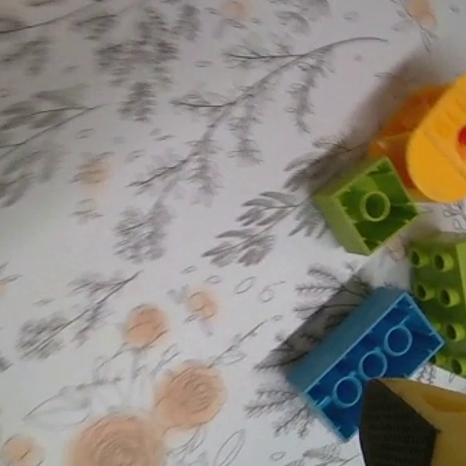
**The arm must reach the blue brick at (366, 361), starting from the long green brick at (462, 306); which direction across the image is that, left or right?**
Left.

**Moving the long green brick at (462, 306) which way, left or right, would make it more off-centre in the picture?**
Right.

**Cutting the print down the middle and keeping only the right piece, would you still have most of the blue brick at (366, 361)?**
Yes.

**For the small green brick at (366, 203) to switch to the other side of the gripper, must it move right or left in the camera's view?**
Left.

